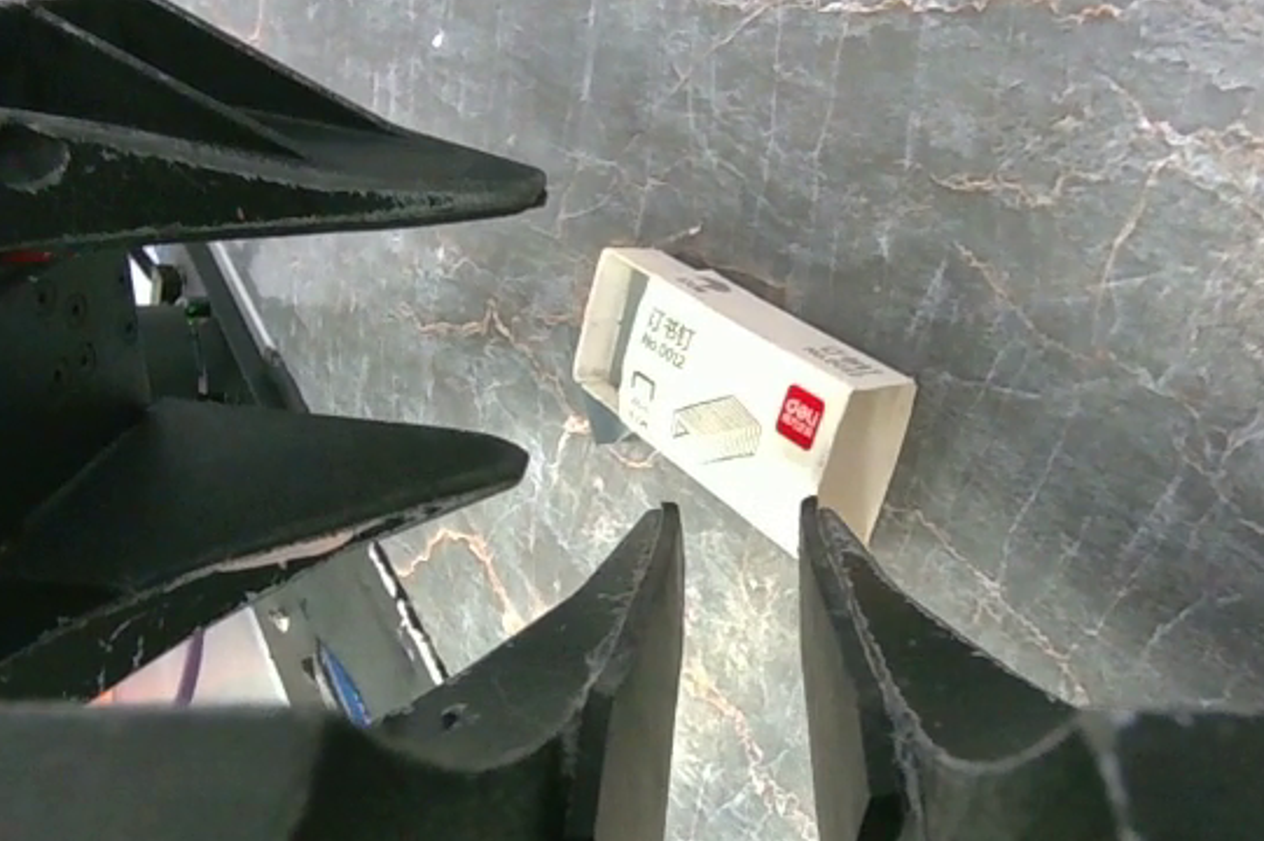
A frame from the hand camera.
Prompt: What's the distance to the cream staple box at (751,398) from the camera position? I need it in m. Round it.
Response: Its depth is about 0.17 m.

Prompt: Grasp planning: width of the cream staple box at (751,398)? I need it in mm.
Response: 32 mm

